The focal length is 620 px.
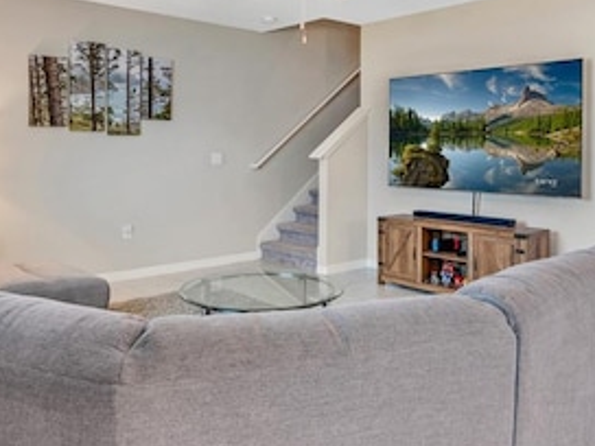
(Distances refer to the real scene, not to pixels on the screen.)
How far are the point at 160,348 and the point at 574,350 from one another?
1.05 metres

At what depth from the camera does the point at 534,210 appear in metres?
4.99

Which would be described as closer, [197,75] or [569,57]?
[569,57]

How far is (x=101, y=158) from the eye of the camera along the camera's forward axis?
17.7 feet

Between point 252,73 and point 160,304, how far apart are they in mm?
2778

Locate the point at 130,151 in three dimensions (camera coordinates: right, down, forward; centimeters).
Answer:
(-150, -66, 557)

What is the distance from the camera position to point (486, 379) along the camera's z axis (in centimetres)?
130

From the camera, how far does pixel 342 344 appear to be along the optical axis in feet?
3.76

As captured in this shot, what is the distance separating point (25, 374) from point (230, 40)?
5.48 metres

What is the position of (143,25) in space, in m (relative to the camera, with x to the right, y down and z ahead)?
(-1.39, -1.80, 5.47)

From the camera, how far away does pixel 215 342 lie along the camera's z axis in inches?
42.1

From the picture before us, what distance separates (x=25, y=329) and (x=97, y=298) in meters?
2.46

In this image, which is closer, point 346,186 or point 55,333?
point 55,333

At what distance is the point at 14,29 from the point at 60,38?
0.36m

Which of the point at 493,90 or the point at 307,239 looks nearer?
the point at 493,90

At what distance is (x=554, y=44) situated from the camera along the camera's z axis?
4.65m

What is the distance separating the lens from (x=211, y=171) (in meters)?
6.16

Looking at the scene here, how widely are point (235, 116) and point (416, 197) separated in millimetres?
2000

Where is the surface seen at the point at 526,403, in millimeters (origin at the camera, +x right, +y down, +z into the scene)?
(502, 387, 1414)

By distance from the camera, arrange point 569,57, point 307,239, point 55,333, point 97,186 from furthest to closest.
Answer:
point 307,239, point 97,186, point 569,57, point 55,333

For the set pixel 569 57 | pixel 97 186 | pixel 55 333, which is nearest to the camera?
pixel 55 333

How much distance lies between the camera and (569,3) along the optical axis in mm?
4509

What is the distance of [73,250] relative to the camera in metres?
5.32
